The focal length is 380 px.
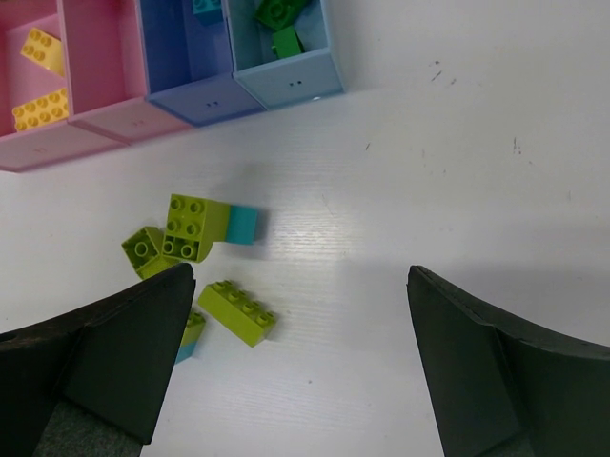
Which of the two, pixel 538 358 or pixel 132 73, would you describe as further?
pixel 132 73

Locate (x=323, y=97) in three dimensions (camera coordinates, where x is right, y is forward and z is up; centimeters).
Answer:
(0.9, 33.4, 11.5)

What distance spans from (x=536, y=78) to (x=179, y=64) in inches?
12.05

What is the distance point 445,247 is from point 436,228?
0.054 ft

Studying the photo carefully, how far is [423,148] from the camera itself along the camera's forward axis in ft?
1.023

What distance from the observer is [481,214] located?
0.980 ft

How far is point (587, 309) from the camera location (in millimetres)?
278

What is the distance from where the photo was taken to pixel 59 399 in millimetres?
73

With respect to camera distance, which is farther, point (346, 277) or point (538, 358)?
point (346, 277)

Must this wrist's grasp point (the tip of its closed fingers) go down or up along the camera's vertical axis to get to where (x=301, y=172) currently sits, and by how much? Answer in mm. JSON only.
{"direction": "up", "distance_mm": 66}

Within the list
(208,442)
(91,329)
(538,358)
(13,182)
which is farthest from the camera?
(13,182)

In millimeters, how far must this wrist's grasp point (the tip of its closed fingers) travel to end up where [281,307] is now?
193

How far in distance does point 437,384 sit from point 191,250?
211 mm

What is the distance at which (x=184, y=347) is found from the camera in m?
0.331

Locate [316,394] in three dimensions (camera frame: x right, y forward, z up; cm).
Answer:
(0.3, 32.2, -14.6)

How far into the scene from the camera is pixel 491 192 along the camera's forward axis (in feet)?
0.977

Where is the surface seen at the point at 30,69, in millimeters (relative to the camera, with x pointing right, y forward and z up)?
(-313, 409, 172)

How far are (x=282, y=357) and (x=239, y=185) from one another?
161 millimetres

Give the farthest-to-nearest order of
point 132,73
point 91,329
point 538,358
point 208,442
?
point 132,73, point 208,442, point 91,329, point 538,358

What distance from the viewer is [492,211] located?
0.297 m

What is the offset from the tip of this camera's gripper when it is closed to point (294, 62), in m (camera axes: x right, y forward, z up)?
(-0.007, 0.114, 0.134)

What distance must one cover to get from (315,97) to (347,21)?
74 mm

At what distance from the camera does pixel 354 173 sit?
1.063 feet

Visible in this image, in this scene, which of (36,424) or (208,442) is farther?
(208,442)

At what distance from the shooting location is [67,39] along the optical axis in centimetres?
31.4

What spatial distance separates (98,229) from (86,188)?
46 mm

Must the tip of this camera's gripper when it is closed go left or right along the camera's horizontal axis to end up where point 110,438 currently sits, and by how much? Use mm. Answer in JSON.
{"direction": "left", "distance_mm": 44}
